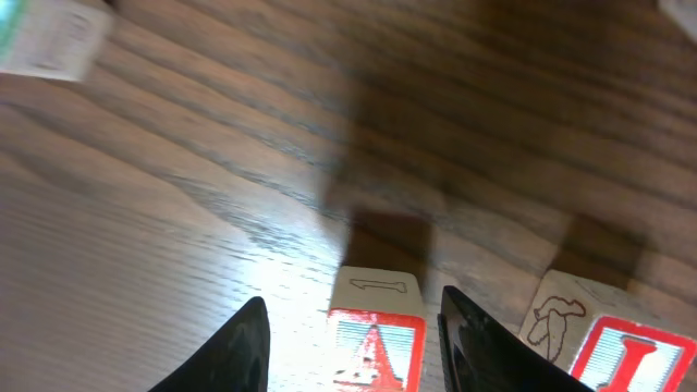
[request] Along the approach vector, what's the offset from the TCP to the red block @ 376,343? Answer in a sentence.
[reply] The forward offset of the red block @ 376,343 from the gripper's fingertips along the gripper's axis is 0.5 centimeters.
